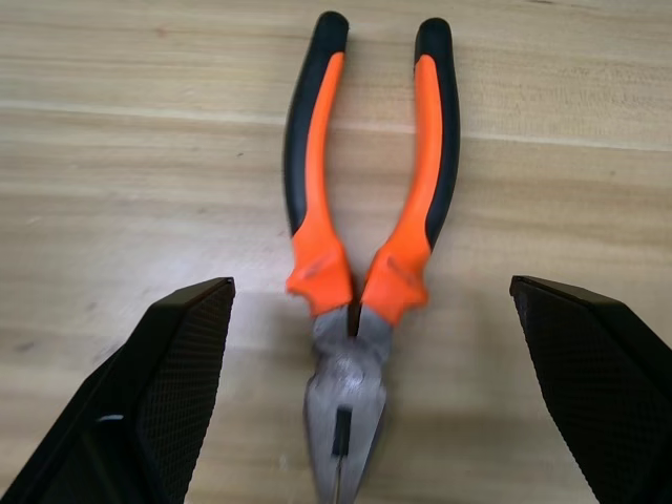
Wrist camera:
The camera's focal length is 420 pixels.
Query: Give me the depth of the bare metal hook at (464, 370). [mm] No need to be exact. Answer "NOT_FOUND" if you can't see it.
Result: NOT_FOUND
